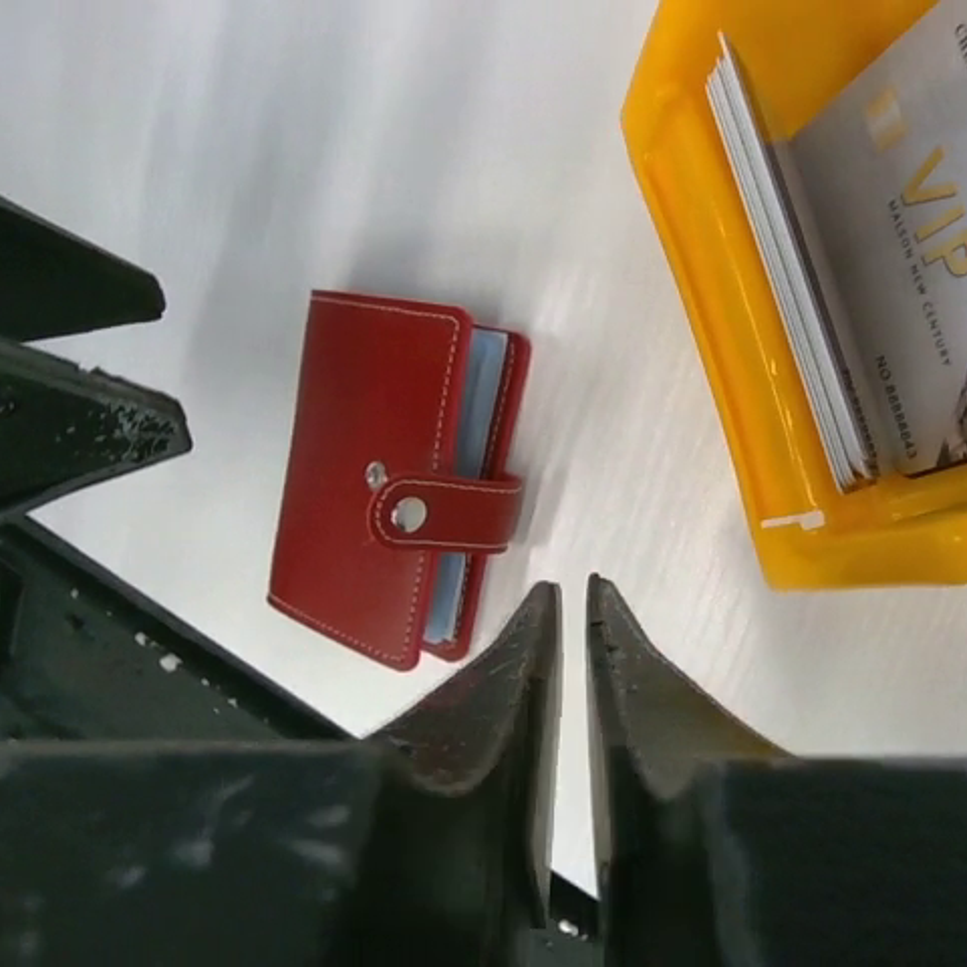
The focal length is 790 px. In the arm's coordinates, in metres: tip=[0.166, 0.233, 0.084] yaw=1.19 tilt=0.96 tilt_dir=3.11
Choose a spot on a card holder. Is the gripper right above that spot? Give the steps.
Card holder: at (399, 502)
Where the gripper would land: (697, 566)
Offset right in the image ~ -0.067 m
Offset up in the image ~ 0.017 m
Image right, in the arm's axes = (cos(yaw), sin(yaw)) = (cos(1.19), sin(1.19)) = (0.372, 0.928)
Image up, in the arm's axes = (-sin(yaw), cos(yaw)) = (-0.928, 0.372)
Move = offset right * image right + offset up * image up = -0.067 * (0.372, 0.928) + 0.017 * (-0.928, 0.372) = (-0.041, -0.056) m
Target = tip + move = (0.166, 0.233) + (-0.041, -0.056) = (0.125, 0.177) m
Distance to move = sqrt((-0.041)**2 + (-0.056)**2) = 0.069 m
Lined up (within 0.02 m)? 0.069 >= 0.02, so no
